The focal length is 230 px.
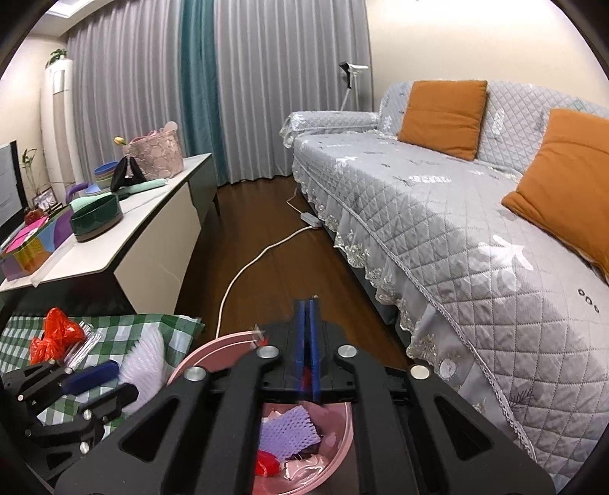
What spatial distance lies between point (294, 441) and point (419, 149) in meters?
1.111

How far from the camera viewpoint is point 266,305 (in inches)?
29.75

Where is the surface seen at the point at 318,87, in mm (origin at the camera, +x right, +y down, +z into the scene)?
(131, -1459, 1729)

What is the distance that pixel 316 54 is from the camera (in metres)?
1.545

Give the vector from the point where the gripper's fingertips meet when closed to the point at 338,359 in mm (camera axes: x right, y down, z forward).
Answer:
(11, 2, -53)

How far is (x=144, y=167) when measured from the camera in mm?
662

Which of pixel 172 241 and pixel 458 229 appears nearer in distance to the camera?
pixel 458 229

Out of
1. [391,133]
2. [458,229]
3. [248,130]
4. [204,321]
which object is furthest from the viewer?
[248,130]

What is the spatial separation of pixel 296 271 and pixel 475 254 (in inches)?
27.64

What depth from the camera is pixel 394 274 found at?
480 millimetres

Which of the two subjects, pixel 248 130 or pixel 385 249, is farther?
pixel 248 130

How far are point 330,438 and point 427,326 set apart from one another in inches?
10.28

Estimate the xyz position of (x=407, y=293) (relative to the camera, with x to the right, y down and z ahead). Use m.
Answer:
(0.210, 0.087, 0.438)

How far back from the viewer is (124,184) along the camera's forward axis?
571 millimetres

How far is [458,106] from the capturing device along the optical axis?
71.7 centimetres

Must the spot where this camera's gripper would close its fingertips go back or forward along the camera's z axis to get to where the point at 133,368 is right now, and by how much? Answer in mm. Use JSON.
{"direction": "forward", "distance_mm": 93}

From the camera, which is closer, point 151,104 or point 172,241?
point 172,241

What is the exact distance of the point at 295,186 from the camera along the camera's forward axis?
183.0 cm

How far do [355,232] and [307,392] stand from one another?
614mm

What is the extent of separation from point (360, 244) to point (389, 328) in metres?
0.265

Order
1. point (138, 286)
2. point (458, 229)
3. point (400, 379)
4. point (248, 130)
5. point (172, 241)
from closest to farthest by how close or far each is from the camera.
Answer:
point (400, 379) < point (458, 229) < point (138, 286) < point (172, 241) < point (248, 130)

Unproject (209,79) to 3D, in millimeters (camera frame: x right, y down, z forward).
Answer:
(-799, -1444, 1464)

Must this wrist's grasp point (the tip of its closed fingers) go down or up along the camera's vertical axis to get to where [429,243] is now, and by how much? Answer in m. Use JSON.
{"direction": "up", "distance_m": 0.048}

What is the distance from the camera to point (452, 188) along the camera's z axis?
42.1cm

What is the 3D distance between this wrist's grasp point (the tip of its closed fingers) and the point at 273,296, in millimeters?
683

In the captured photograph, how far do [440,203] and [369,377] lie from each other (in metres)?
0.378

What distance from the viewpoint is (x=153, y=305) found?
399 millimetres
